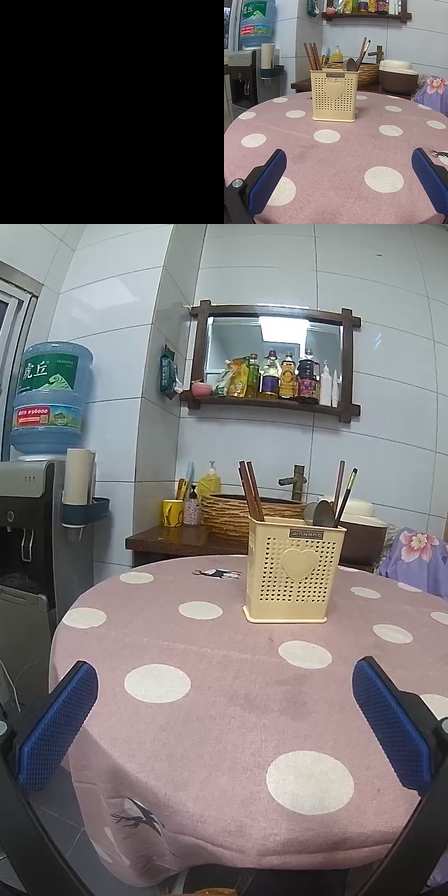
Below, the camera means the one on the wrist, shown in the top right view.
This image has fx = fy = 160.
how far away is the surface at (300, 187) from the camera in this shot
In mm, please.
about 239 mm
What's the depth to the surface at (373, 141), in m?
about 0.380 m
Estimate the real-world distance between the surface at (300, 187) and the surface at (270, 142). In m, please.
about 0.168 m
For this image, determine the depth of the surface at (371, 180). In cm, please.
about 25.4 cm
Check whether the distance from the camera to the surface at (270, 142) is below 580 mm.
yes
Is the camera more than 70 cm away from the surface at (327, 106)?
no
